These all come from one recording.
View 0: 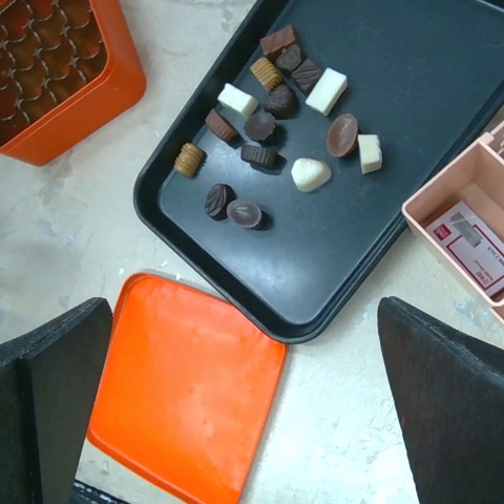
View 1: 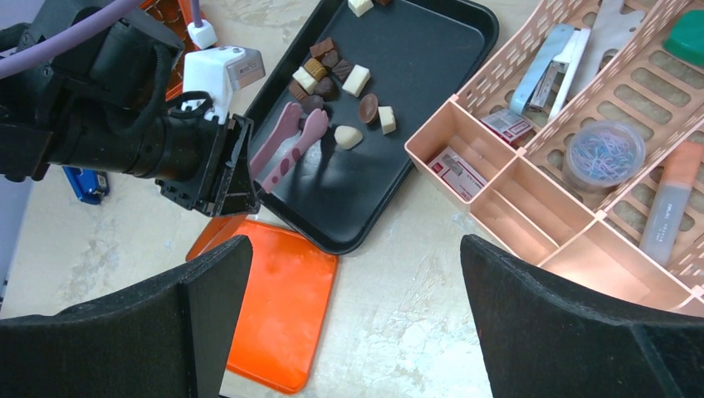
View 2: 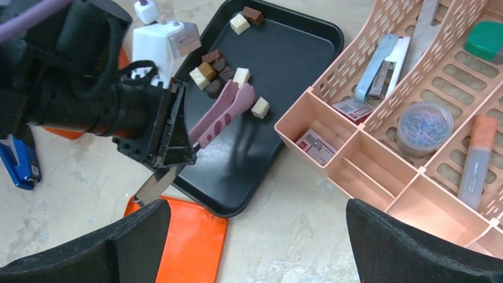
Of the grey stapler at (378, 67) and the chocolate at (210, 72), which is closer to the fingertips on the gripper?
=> The grey stapler
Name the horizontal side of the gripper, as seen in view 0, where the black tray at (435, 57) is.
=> Right
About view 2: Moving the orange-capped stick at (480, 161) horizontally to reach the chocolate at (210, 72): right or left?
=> Left
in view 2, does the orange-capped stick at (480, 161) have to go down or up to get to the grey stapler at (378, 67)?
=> Up
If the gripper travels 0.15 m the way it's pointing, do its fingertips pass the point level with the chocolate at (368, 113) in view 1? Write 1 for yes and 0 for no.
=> 0
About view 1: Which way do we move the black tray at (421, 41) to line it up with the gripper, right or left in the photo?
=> Left
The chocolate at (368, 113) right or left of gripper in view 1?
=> Right
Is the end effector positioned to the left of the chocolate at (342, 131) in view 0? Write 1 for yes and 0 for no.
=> 1
